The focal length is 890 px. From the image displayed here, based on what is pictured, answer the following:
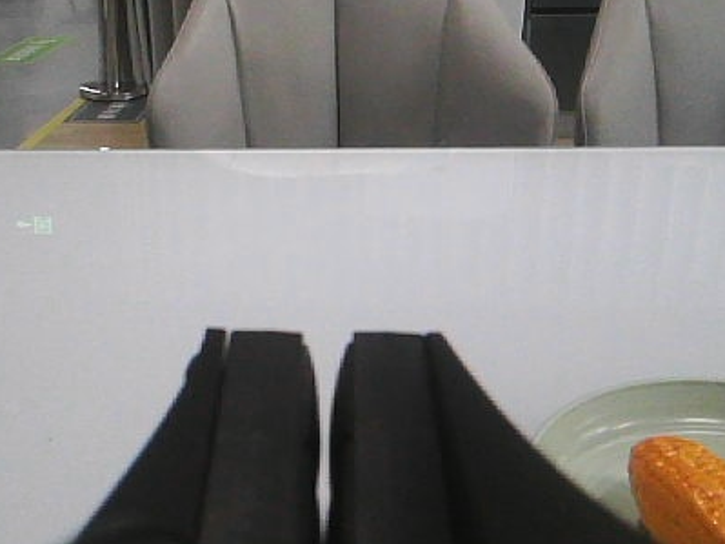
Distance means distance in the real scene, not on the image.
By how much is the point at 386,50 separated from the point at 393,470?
3.503 ft

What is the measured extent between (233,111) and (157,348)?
0.59 meters

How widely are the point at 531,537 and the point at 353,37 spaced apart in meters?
1.10

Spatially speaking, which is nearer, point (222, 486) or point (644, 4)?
point (222, 486)

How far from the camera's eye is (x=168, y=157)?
84.2 cm

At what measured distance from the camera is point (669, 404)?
17.28 inches

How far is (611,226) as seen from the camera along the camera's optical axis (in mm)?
700

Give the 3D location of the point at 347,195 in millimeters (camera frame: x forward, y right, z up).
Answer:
(754, -12, 65)

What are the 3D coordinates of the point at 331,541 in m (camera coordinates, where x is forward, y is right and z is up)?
(0.082, -0.003, -0.024)

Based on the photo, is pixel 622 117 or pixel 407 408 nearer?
pixel 407 408

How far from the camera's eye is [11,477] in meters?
0.42

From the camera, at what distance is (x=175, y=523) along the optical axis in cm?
7.7

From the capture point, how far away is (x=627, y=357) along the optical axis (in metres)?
0.52

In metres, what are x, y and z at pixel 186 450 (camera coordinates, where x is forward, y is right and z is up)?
(0.088, -0.017, -0.017)

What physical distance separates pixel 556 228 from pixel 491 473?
2.068 ft

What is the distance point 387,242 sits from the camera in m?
0.67

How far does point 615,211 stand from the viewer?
28.63 inches

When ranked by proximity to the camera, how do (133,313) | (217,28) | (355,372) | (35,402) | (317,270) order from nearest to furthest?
(355,372) → (35,402) → (133,313) → (317,270) → (217,28)

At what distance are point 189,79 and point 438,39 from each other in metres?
0.31

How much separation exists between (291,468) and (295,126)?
1053 mm

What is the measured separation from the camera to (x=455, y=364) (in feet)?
0.35

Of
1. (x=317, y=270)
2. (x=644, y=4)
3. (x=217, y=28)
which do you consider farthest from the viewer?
(x=644, y=4)
